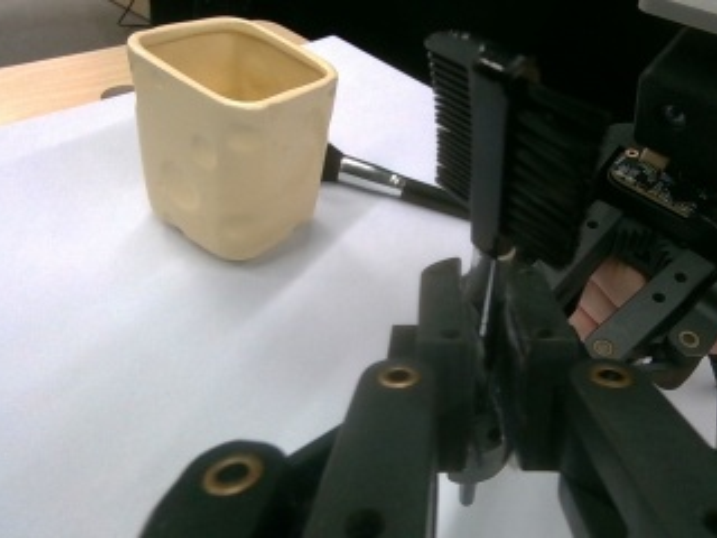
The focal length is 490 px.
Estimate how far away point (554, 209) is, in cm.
7.9
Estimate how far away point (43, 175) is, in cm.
29.5
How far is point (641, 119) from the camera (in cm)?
14.0
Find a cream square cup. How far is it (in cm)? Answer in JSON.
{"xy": [207, 97], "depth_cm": 21.7}
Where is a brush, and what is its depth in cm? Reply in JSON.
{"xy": [348, 171], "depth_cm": 36.9}
